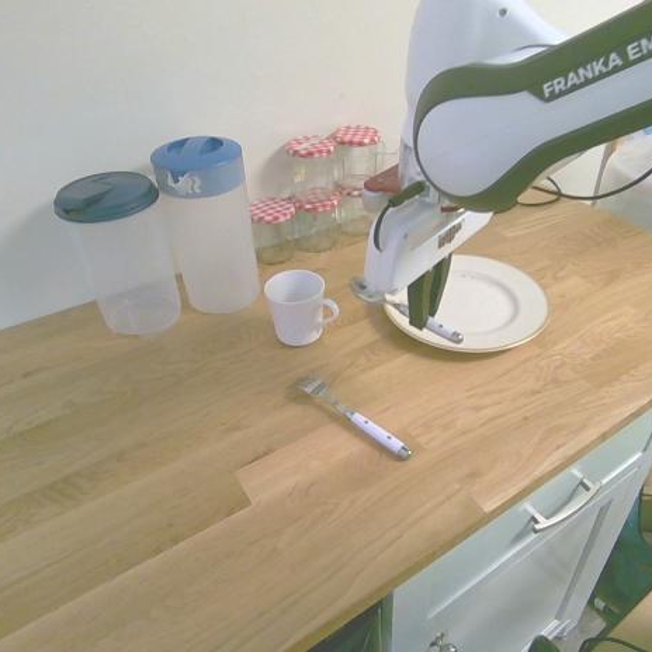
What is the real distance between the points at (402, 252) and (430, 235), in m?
0.052
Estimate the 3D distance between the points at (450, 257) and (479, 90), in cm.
27.8
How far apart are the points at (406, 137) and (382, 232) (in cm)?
9.2
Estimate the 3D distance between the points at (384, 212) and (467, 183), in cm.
12.0
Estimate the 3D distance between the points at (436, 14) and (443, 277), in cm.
27.2
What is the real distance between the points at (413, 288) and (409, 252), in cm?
10.3
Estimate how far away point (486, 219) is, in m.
0.631
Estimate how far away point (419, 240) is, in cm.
53.0
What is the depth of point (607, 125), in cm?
31.7
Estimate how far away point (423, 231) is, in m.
0.528
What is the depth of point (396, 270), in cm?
51.4
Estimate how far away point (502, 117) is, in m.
0.344
